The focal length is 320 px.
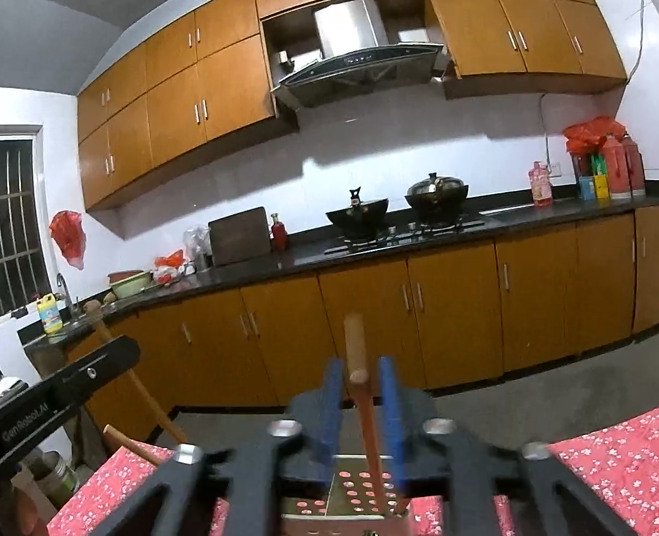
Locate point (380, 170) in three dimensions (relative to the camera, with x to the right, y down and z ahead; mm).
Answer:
(283, -561, 1774)

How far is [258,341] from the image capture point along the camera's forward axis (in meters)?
1.50

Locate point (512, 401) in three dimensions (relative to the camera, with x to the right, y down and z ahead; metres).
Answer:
(0.802, 0.587, 1.163)

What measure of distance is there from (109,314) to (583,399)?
2370mm

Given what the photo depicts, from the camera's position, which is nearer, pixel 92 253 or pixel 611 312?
pixel 611 312

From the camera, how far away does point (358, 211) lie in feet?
4.73

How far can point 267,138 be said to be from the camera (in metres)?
1.82

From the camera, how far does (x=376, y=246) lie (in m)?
1.36

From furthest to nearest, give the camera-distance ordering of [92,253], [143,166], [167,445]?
[92,253] > [143,166] > [167,445]

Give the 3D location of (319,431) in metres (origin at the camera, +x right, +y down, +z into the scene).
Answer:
(-0.003, 0.042, 0.076)

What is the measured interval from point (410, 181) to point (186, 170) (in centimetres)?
145.6

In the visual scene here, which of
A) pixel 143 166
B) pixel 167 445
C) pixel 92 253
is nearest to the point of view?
pixel 167 445

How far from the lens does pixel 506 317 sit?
1244mm

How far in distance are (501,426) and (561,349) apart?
52.7 centimetres

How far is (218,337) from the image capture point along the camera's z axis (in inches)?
60.80

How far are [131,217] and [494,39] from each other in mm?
2715

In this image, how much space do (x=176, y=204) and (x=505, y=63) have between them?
7.282 ft

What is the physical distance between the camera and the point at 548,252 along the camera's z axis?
3.755 feet

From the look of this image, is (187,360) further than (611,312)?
Yes

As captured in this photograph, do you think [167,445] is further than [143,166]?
No

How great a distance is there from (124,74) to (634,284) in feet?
10.82

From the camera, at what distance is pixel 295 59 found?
1.71 metres

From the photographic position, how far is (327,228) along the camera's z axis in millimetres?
1896
